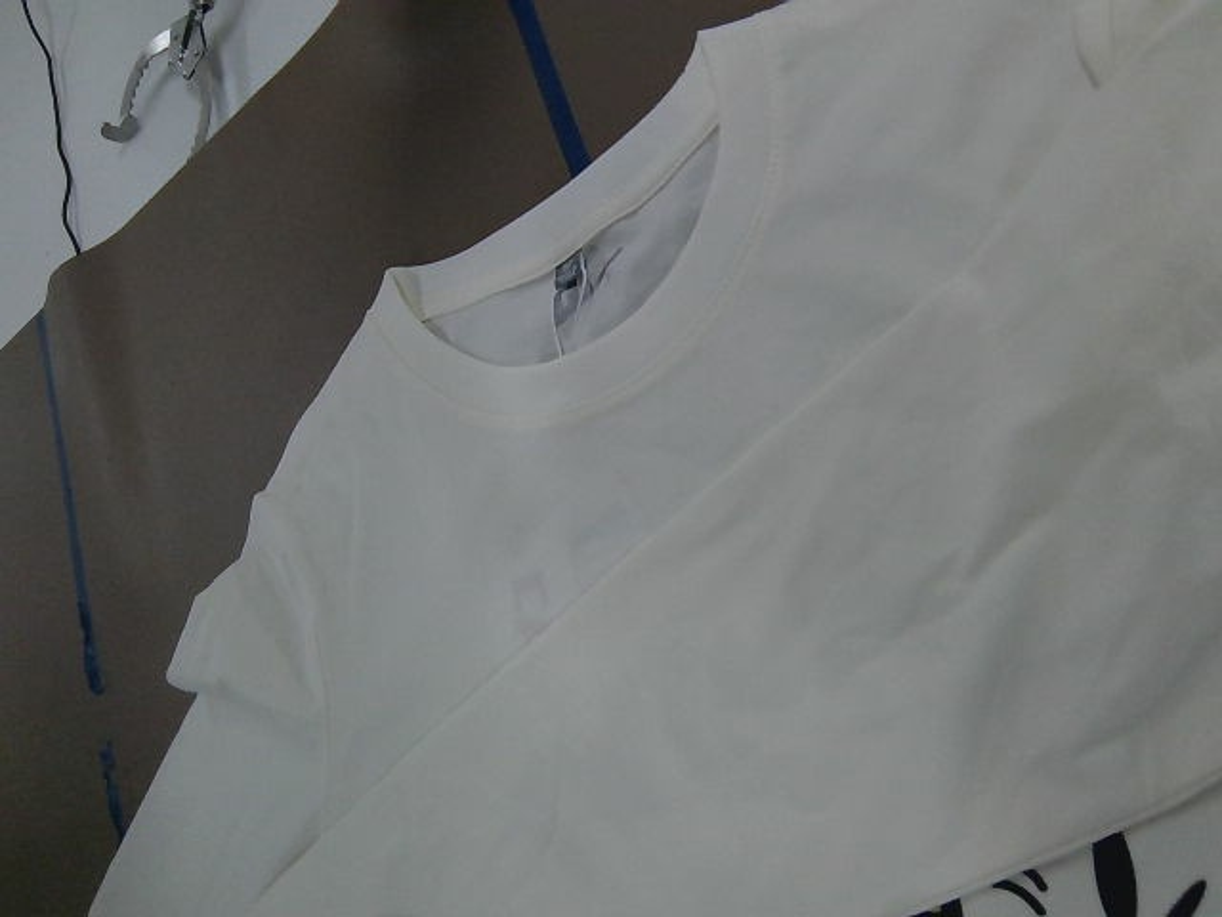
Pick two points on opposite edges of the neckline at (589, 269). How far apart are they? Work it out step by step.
Real size ~ 17.5 cm
Endpoints: (434, 387), (775, 128)
Apparent size = sqrt((775 - 434)**2 + (387 - 128)**2) = 428 px
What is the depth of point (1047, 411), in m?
0.255
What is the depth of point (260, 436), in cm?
44.5
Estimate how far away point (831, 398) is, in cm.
28.9
